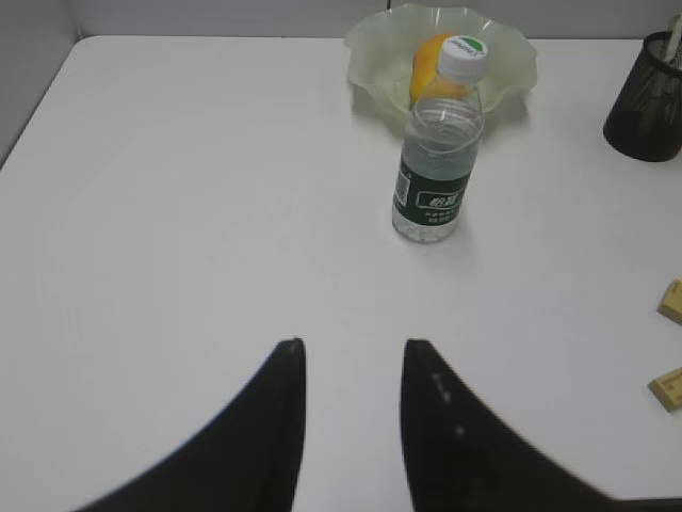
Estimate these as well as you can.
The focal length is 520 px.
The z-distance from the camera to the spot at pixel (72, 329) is 38.8 cm.
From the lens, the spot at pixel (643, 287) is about 43.0 cm away.
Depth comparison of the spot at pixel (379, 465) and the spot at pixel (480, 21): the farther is the spot at pixel (480, 21).
